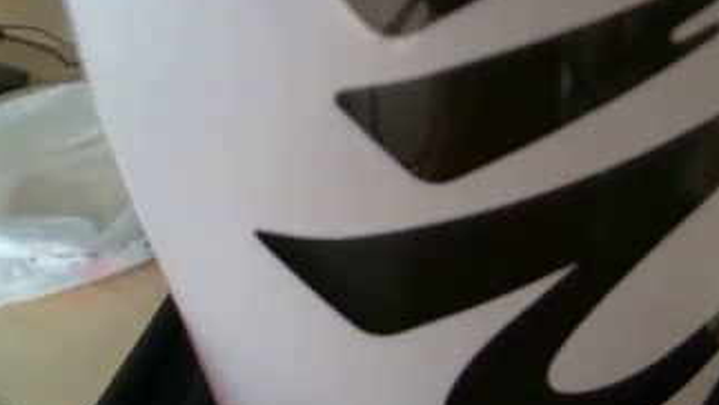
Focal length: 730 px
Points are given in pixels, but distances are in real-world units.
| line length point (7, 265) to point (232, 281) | 47cm. |
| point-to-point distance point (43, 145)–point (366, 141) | 69cm. |
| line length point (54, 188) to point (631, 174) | 66cm. |
